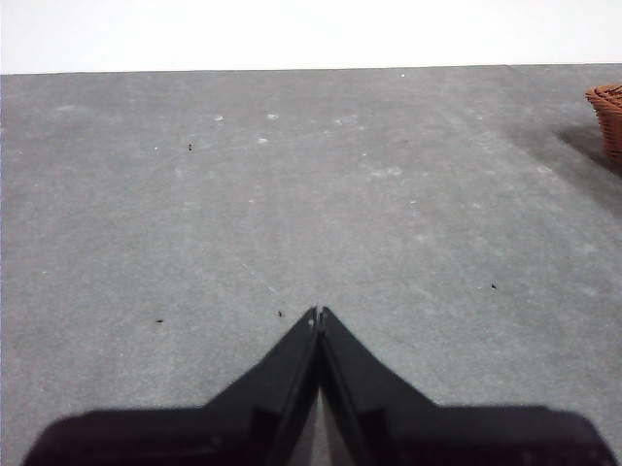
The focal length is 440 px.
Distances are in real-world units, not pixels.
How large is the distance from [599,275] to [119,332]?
1.062 feet

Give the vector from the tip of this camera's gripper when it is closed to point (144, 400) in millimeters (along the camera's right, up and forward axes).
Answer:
(-89, -59, 94)

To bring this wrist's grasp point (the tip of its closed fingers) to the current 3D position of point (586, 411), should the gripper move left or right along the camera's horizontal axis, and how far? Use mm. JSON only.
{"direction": "right", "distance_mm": 138}

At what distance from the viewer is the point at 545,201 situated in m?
0.397

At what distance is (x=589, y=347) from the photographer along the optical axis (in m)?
0.262

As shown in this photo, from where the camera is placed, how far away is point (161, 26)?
647 millimetres

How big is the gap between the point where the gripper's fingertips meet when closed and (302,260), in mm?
188

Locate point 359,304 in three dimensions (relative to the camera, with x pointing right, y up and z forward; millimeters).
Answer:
(27, -46, 286)

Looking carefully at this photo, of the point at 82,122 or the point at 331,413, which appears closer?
the point at 331,413

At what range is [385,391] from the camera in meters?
0.084

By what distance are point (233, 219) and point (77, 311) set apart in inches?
5.19

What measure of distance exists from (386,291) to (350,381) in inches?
8.37

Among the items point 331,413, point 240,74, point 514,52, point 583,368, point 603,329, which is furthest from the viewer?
point 514,52

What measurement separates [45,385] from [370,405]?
8.76 inches

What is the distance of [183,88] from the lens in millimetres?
617

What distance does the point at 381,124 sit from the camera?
0.534 m

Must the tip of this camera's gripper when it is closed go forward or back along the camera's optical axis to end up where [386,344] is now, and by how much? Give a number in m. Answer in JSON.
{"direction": "forward", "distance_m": 0.128}

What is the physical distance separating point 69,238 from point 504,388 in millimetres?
314

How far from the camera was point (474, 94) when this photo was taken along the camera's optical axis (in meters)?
0.630

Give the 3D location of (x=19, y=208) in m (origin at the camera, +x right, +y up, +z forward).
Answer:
(-0.247, 0.021, 0.367)

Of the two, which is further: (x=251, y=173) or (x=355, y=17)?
(x=355, y=17)

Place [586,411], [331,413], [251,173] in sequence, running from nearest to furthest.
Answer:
[331,413], [586,411], [251,173]

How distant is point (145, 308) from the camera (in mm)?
280

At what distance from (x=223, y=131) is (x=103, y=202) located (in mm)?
173

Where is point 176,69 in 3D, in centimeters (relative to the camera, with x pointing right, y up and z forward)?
(-21.9, 25.4, 68.5)

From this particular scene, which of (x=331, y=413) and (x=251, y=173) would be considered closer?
(x=331, y=413)

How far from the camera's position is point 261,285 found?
29.8cm
